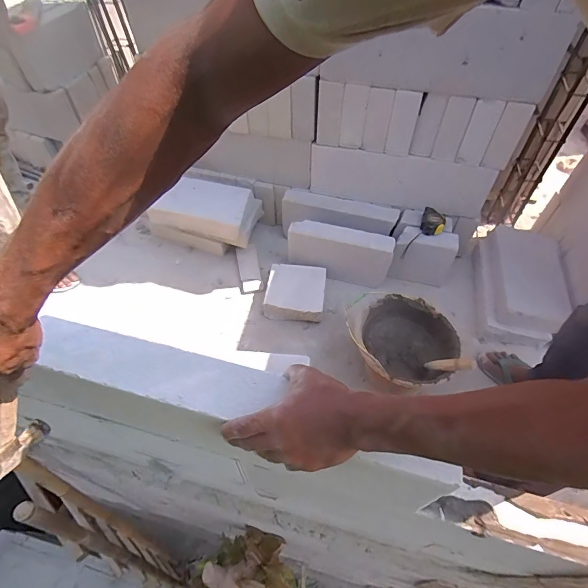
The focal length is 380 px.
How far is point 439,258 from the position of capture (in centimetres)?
134.7

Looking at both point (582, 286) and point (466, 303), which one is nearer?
point (582, 286)

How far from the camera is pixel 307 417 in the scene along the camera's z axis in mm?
393

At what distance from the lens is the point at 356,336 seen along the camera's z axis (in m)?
1.030

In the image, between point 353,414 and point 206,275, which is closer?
point 353,414

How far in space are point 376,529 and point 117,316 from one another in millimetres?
1005

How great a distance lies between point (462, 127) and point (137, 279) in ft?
3.776

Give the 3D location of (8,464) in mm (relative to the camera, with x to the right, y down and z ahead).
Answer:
(-359, 215, 473)

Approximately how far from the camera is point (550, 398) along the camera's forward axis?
0.926ft

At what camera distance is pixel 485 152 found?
108.8 centimetres

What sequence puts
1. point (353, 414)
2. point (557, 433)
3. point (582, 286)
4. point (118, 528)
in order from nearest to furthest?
point (557, 433)
point (353, 414)
point (582, 286)
point (118, 528)

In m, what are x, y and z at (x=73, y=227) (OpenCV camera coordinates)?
(-0.178, -0.054, 0.304)

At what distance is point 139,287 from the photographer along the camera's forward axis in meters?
1.330

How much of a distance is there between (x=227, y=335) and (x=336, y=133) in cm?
74.0

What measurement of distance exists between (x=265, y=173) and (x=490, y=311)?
91.0cm

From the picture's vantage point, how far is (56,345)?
496mm

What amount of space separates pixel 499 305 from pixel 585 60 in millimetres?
755

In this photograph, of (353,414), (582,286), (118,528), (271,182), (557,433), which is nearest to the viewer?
(557,433)

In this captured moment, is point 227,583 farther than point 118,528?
No

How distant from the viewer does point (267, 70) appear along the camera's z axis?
26.0 centimetres

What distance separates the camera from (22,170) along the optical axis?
5.391ft

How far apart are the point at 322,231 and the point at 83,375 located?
0.942m

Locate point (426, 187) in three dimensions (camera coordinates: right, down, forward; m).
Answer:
(0.443, -0.356, 1.253)
